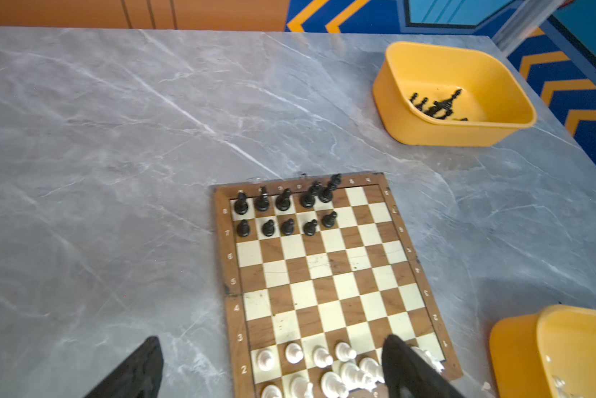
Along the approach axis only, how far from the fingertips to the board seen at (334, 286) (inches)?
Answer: 5.7 inches forward.
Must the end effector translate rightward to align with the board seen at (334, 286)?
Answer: Yes
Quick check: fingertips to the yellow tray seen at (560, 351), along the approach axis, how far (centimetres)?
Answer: About 13.0 centimetres along the axis.
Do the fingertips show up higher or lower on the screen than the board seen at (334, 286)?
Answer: In the image, the fingertips appear lower than the board seen at (334, 286).
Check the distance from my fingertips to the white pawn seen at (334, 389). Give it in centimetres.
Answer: About 16.8 centimetres straight-line.
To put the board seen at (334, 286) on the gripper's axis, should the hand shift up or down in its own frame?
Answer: It's down.
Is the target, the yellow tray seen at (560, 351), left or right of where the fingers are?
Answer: Right, as far as I can tell.
